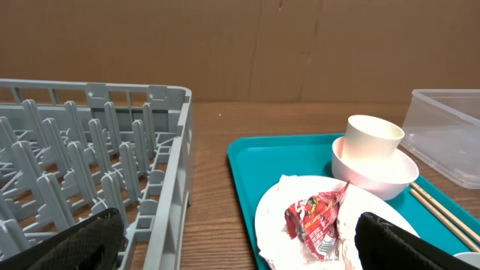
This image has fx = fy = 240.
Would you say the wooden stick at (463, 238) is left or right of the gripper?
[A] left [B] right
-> [B] right
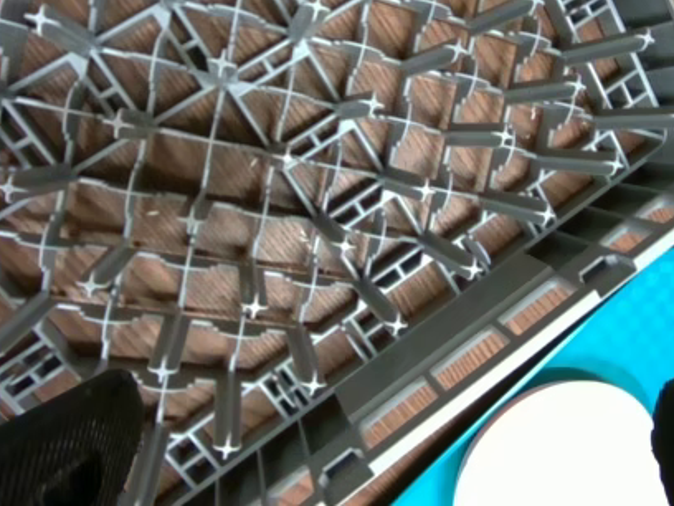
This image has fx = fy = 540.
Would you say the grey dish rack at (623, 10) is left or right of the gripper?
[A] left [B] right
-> [B] right
